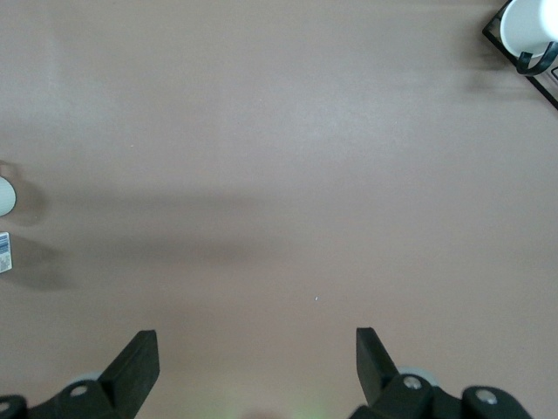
Q: Need depth of the point at column 272, row 110 from the camera. [metres] Answer in JSON.
A: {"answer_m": 0.590}
Q: Is the point at column 235, row 380 less than 1.3 metres away from where the picture was taken? Answer in JSON.
A: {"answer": true}
Q: How far does the camera sit from the point at column 48, row 386? [metres] Answer in JSON.
A: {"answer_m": 0.688}
Q: Give me the range from the camera to the point at column 290, row 169. [metres] Answer in JSON.
A: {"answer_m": 0.609}
Q: Estimate how far from the lens the point at column 430, row 113 is. [metres] Answer in JSON.
A: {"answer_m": 0.590}
